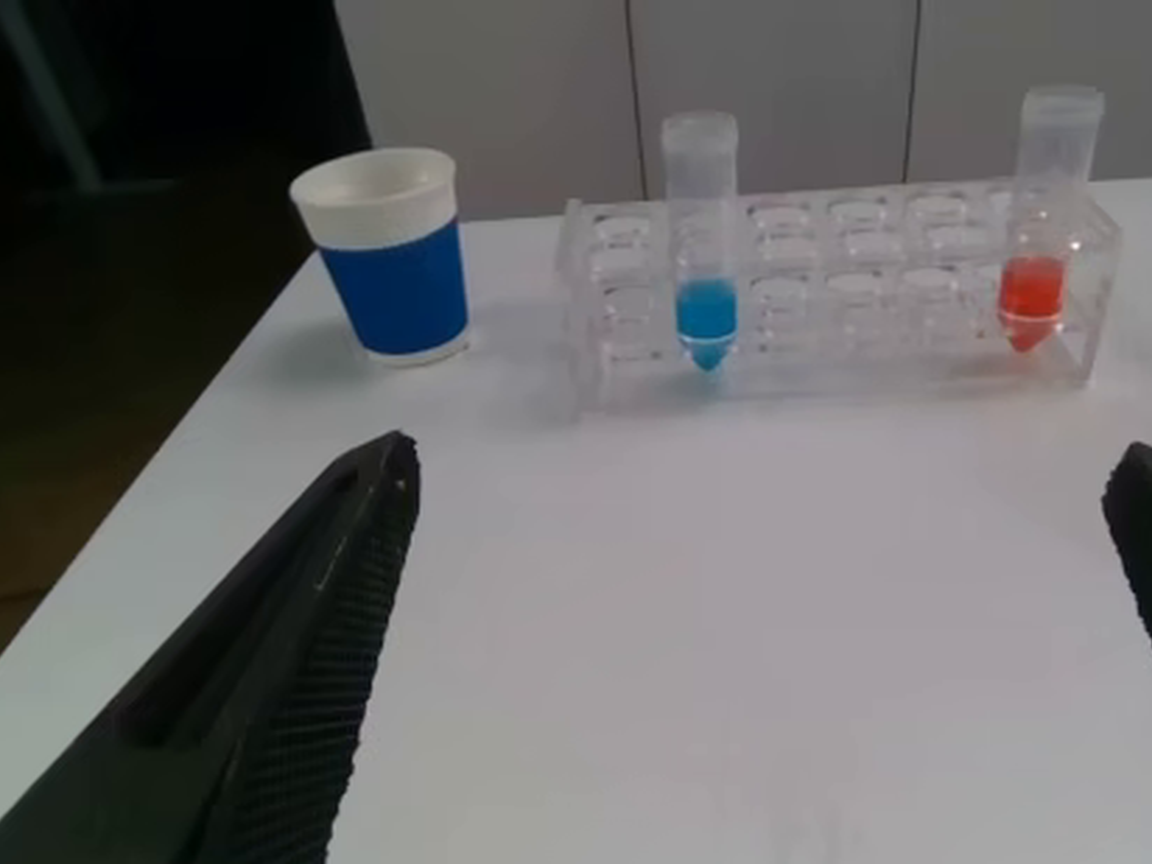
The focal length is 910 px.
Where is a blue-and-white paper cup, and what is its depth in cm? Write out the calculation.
Location: (398, 275)
Edge pixels: (370, 153), (388, 362)
Apparent size = √((388 − 370)² + (362 − 153)²) = 210 px
Physical size ≈ 10.8 cm
Depth = focal length × physical size ÷ apparent size = 910 × 10.8 ÷ 210 = 46.8 cm
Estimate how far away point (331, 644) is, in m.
0.089
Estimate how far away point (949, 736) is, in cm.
27.3
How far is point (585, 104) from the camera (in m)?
1.277
